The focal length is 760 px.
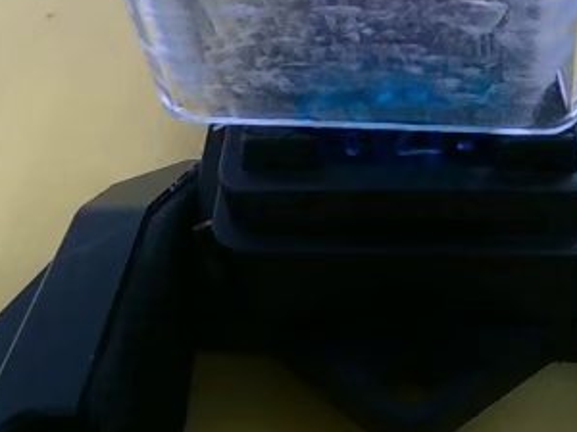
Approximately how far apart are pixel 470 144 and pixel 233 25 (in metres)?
0.025

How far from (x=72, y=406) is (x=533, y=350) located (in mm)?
44

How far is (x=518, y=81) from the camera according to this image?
0.059 m

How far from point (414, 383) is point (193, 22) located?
0.040m

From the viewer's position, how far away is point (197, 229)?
8.2cm

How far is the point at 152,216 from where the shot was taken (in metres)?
0.076

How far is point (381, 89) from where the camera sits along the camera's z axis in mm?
61

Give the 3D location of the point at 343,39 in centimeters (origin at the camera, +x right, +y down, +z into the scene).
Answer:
(0.4, -1.4, 5.9)

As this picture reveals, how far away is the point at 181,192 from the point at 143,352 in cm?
1.9

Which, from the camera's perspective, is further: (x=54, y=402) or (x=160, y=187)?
(x=160, y=187)

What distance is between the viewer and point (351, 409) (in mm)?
77

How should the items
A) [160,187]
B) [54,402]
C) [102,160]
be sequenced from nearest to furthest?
[54,402], [160,187], [102,160]

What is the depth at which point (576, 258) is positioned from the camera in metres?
0.069

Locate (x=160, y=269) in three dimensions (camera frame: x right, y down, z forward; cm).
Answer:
(-1.2, 0.5, 7.4)

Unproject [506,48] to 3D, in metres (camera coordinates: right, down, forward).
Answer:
(0.017, -0.013, 0.057)

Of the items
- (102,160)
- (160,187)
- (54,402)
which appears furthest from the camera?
(102,160)

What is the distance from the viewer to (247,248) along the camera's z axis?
0.236 feet

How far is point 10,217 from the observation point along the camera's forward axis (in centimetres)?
11.0

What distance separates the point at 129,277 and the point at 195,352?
0.083ft

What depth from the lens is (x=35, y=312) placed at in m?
0.065

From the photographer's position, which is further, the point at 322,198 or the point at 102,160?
the point at 102,160

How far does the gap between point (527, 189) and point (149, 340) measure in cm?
3.7
